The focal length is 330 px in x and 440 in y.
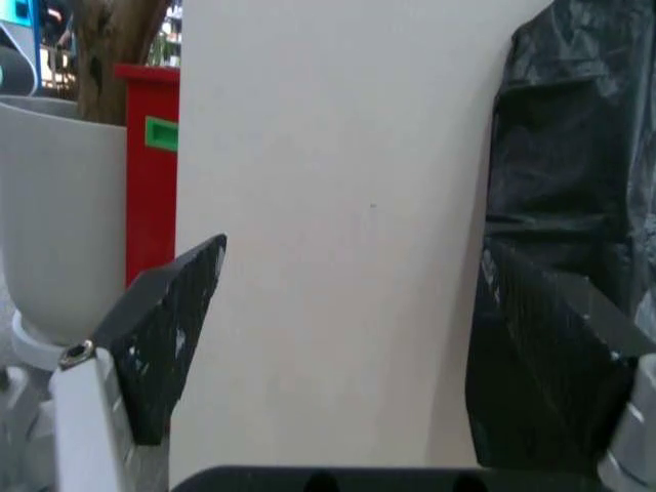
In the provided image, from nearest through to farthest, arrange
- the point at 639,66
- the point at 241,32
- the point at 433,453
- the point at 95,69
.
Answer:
the point at 639,66, the point at 241,32, the point at 433,453, the point at 95,69

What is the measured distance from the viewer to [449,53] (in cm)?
40.8

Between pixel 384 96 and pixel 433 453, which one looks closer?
pixel 384 96

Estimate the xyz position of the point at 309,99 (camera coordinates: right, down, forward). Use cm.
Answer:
(-2.4, -14.5, 43.2)

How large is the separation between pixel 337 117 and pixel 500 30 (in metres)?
0.211

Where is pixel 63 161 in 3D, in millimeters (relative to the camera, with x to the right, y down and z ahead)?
(-551, -136, 681)

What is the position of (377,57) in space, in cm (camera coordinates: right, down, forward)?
(6.3, -18.0, 41.6)

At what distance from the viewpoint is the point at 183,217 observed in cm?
47.8

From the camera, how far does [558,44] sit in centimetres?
36.6

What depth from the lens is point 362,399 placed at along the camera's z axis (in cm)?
50.3

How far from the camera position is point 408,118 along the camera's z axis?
426 mm

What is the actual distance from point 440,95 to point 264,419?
437mm

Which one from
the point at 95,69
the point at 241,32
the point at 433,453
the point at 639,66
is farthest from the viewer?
the point at 95,69

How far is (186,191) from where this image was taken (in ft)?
1.545

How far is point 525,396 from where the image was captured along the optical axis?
14.97 inches

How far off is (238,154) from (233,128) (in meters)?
0.026

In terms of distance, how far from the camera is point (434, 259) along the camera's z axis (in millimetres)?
456

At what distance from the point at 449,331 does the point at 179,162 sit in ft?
1.385

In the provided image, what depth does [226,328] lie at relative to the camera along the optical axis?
1.648 ft

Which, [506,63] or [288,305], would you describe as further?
[288,305]

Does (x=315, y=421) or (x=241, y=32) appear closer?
(x=241, y=32)

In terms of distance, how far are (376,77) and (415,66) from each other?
49 millimetres

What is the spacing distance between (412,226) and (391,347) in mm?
138
